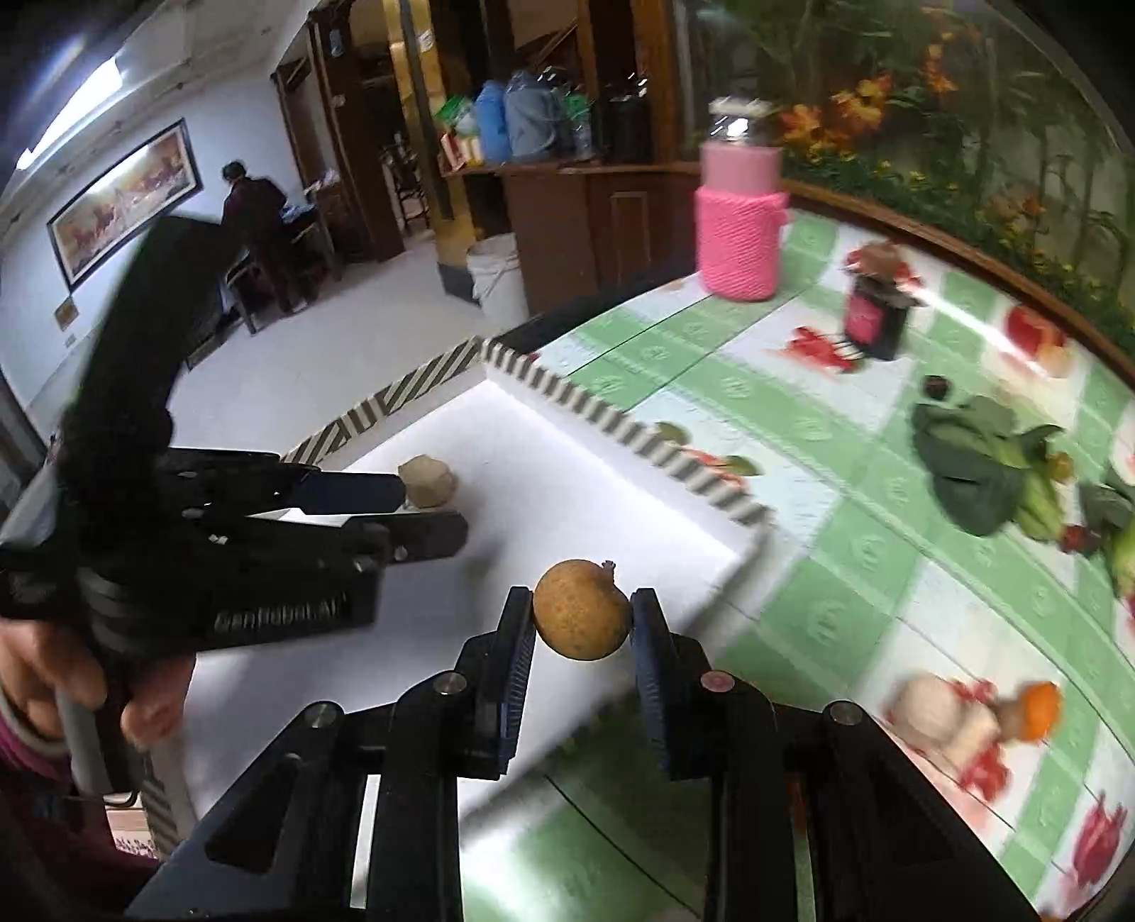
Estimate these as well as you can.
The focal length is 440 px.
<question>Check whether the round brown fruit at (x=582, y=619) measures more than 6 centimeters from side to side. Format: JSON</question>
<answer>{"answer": false}</answer>
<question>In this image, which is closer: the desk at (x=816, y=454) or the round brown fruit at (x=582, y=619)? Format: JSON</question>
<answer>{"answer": "round brown fruit"}</answer>
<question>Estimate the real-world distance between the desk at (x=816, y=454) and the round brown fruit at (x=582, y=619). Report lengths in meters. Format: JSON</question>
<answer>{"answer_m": 0.190}</answer>
